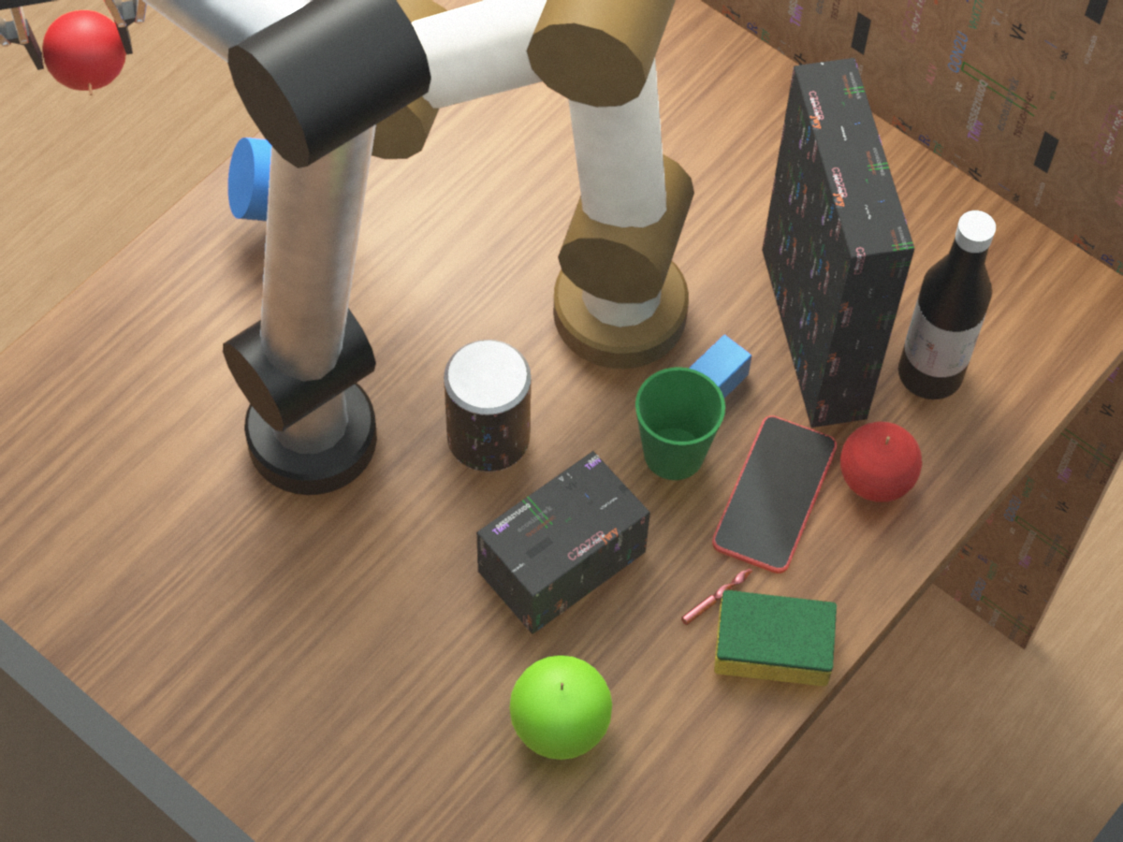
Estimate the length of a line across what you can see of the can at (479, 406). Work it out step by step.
Actual size ≈ 7.1 cm
Opposite edges: (445, 406), (530, 406)
Size in pixels = 530 - 445 = 85 px
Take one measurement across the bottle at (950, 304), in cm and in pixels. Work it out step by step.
Actual size ≈ 5.9 cm
Opposite edges: (919, 294), (984, 315)
Size in pixels = sqrt((984 - 919)^2 + (315 - 294)^2) = 68 px
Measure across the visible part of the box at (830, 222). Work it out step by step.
Actual size ≈ 27.8 cm
Opposite edges: (791, 80), (876, 386)
Size in pixels = sqrt((876 - 791)^2 + (386 - 80)^2) = 318 px
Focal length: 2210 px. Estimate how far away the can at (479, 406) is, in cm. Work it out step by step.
Distance from the camera = focal length * actual size / size in pixels = 2210 * 7.1 / 85 = 184.6 cm
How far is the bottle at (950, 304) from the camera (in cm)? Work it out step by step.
Distance from the camera = focal length * actual size / size in pixels = 2210 * 5.9 / 68 = 191.8 cm
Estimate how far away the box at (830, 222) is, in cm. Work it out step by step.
Distance from the camera = focal length * actual size / size in pixels = 2210 * 27.8 / 318 = 193.2 cm
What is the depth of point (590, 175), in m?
1.808
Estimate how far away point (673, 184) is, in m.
1.890
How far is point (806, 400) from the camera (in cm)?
197.9
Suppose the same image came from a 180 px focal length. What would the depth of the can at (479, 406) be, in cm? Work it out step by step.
Distance from the camera = focal length * actual size / size in pixels = 180 * 7.1 / 85 = 15.0 cm
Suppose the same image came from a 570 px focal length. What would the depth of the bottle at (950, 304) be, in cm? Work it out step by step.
Distance from the camera = focal length * actual size / size in pixels = 570 * 5.9 / 68 = 49.5 cm
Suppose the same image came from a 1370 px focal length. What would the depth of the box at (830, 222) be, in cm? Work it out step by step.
Distance from the camera = focal length * actual size / size in pixels = 1370 * 27.8 / 318 = 119.8 cm
